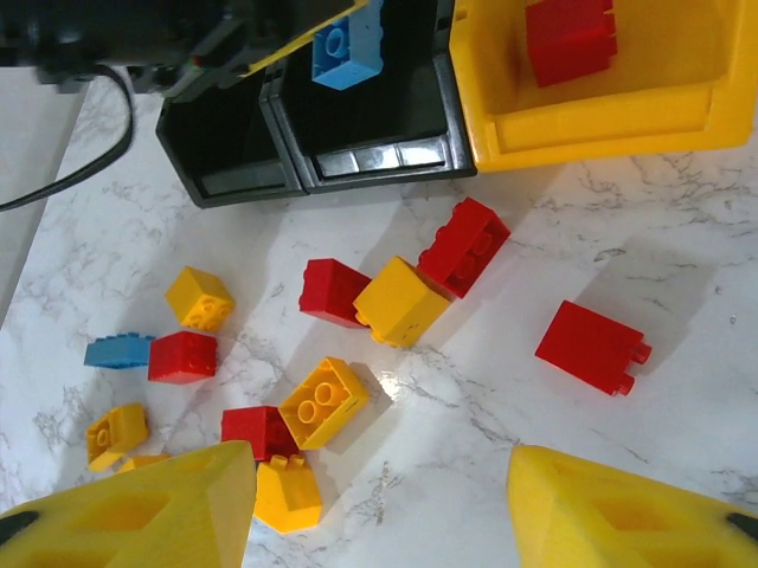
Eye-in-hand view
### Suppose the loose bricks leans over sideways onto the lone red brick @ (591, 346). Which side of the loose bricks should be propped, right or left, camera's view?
right

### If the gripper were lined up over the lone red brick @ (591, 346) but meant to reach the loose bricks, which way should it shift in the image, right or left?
left

